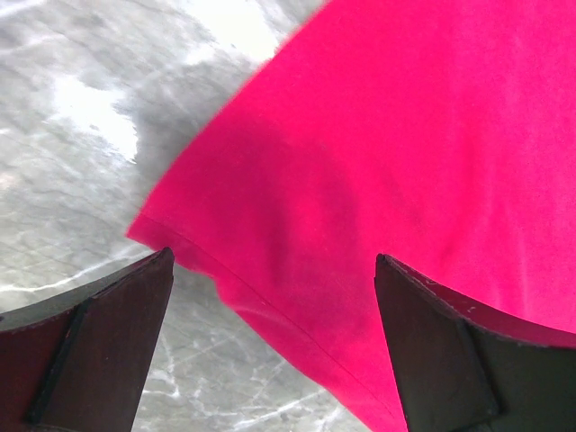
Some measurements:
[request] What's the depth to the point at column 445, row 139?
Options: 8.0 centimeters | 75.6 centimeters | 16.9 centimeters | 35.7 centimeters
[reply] 16.9 centimeters
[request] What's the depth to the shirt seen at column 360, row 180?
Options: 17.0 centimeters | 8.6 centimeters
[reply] 17.0 centimeters
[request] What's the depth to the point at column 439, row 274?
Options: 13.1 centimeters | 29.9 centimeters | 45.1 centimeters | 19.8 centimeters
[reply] 19.8 centimeters
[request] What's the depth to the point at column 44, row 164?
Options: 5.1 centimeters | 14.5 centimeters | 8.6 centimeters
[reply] 14.5 centimeters
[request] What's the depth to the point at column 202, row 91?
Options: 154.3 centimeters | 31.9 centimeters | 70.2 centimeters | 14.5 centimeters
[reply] 14.5 centimeters
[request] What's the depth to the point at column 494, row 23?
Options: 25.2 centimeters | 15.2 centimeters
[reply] 15.2 centimeters
